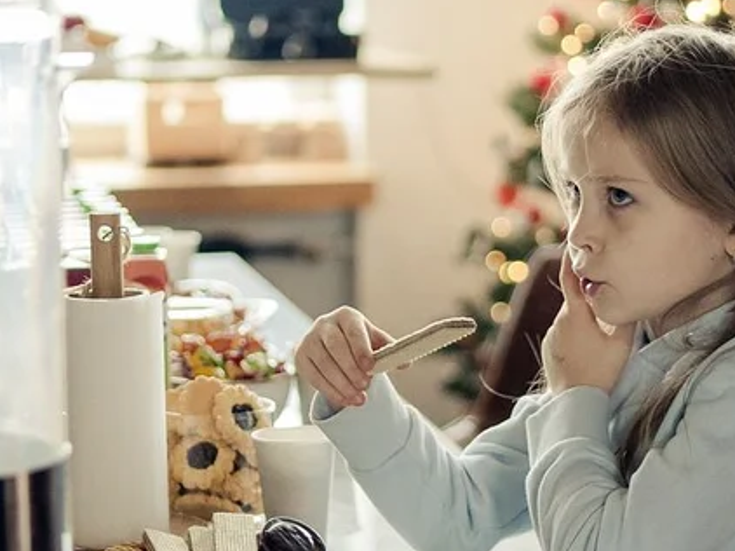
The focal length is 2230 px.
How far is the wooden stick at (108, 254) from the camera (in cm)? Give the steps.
Endpoints: (106, 210), (106, 299)
True size ≈ 6.1 cm
Apparent size = 299 − 210 = 89 px
Depth = focal length × true size / apparent size = 2230 × 6.1 / 89 = 152.8 cm
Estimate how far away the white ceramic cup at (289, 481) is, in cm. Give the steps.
Endpoints: (312, 426), (313, 530)
True size ≈ 7.9 cm
Apparent size = √((313 − 312)² + (530 − 426)²) = 104 px
Depth = focal length × true size / apparent size = 2230 × 7.9 / 104 = 169.4 cm
